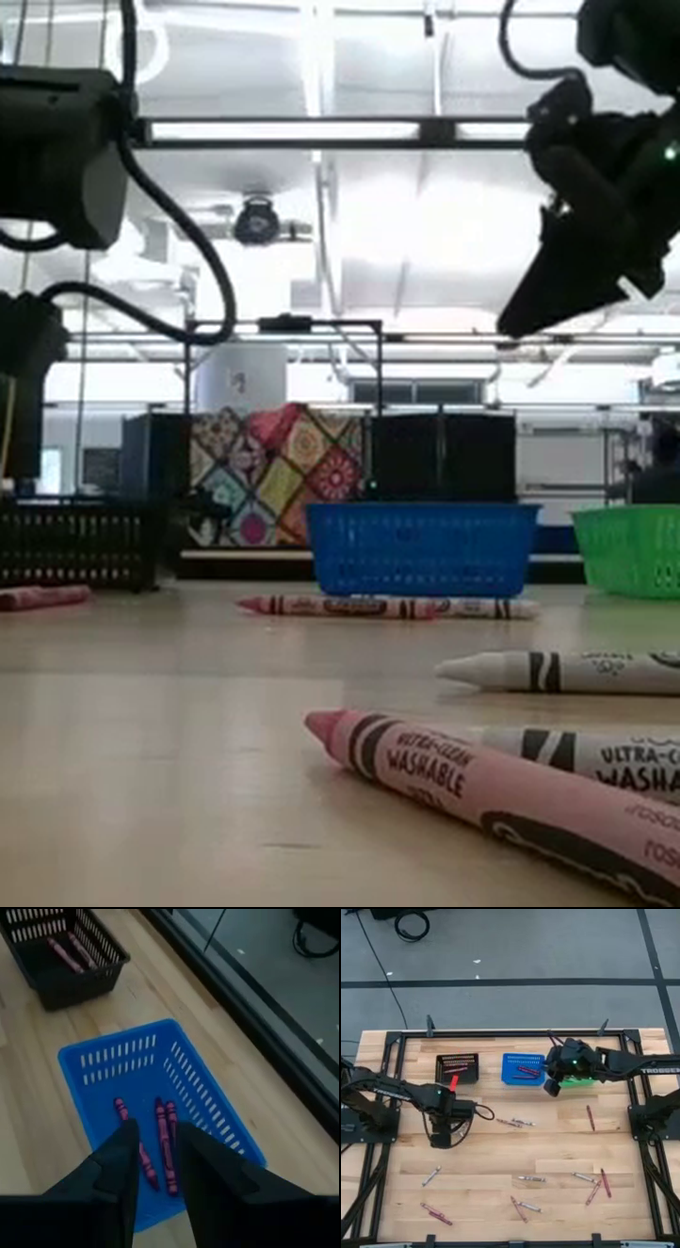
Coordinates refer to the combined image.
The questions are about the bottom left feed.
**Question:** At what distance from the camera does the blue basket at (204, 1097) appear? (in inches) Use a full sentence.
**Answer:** Relative to the camera, the blue basket at (204, 1097) sits at a depth of 10.7 in.

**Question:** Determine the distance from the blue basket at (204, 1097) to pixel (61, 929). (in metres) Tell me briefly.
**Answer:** Straight-line distance, the blue basket at (204, 1097) to pixel (61, 929): 0.311 m.

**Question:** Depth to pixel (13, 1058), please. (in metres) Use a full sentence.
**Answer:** From the viewpoint of this photo, pixel (13, 1058) is 0.297 m away.

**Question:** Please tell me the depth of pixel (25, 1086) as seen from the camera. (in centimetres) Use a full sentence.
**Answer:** From where the picture was taken, pixel (25, 1086) is about 28.4 cm away.

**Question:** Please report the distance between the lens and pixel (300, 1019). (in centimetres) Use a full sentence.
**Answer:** From the viewpoint of this photo, pixel (300, 1019) is 166.6 cm away.

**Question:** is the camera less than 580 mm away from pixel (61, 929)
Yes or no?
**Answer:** yes

